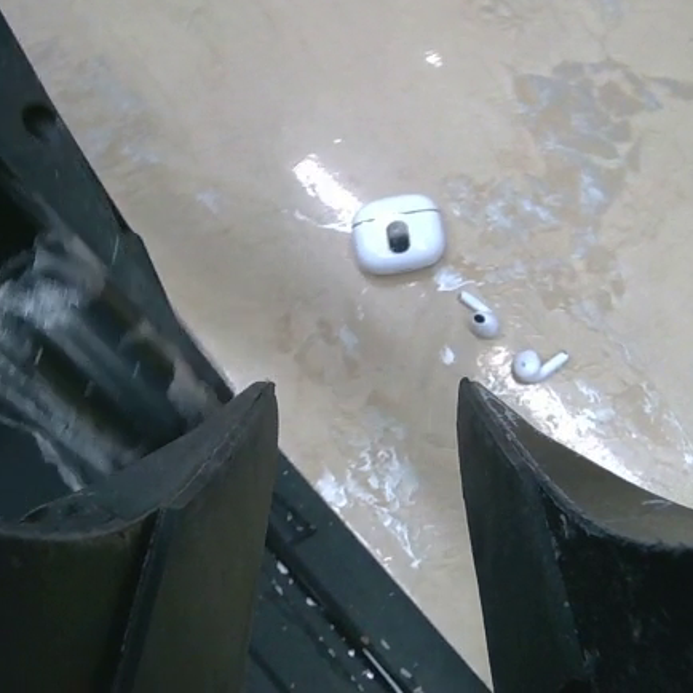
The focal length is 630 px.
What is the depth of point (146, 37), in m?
0.440
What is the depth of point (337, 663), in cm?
33.2
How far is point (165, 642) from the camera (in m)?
0.070
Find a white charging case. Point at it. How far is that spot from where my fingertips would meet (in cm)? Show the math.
Where the fingertips would meet: at (364, 395), depth ~ 14.9 cm
White charging case: at (398, 237), depth ~ 36.0 cm
Forward = object depth - fingertip depth = 36.0 - 14.9 = 21.1 cm
Right of the fingertips ~ 1.7 cm
Down from the fingertips ~ -6.5 cm
Distance = sqrt(forward**2 + right**2 + down**2) = sqrt(21.1**2 + 1.7**2 + (-6.5)**2) = 22.1 cm
